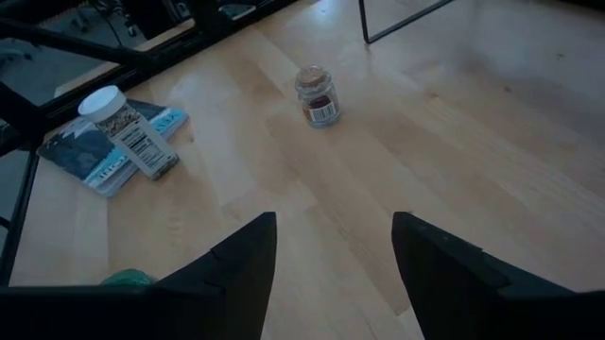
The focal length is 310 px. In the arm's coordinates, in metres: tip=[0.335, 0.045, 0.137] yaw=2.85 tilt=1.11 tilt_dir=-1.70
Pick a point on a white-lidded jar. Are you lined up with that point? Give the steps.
White-lidded jar: at (120, 122)
Spot straight below the gripper: (383, 327)
Gap right in the picture ≈ -0.229 m
Gap up in the picture ≈ 0.190 m
Picture right, in the arm's axes = (cos(yaw), sin(yaw)) = (cos(2.85), sin(2.85)) = (-0.958, 0.287)
Picture up, in the arm's axes = (-sin(yaw), cos(yaw)) = (-0.287, -0.958)
Move = gap right × picture right + gap up × picture up = -0.229 × (-0.958, 0.287) + 0.190 × (-0.287, -0.958) = (0.165, -0.248) m
New position = tip + move = (0.335, 0.045) + (0.165, -0.248) = (0.500, -0.203) m
Distance to move = √(0.165² + (-0.248)²) = 0.298 m
Lined up (within 0.02 m)? 0.298 ≥ 0.02, so no
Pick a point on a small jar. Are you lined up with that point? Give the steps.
Small jar: at (316, 90)
Spot straight below the gripper: (383, 327)
Gap right in the picture ≈ -0.028 m
Gap up in the picture ≈ 0.214 m
Picture right, in the arm's axes = (cos(yaw), sin(yaw)) = (cos(2.85), sin(2.85)) = (-0.958, 0.287)
Picture up, in the arm's axes = (-sin(yaw), cos(yaw)) = (-0.287, -0.958)
Move = gap right × picture right + gap up × picture up = -0.028 × (-0.958, 0.287) + 0.214 × (-0.287, -0.958) = (-0.035, -0.213) m
New position = tip + move = (0.335, 0.045) + (-0.035, -0.213) = (0.300, -0.168) m
Distance to move = √((-0.035)² + (-0.213)²) = 0.216 m
Lined up (within 0.02 m)? 0.216 ≥ 0.02, so no
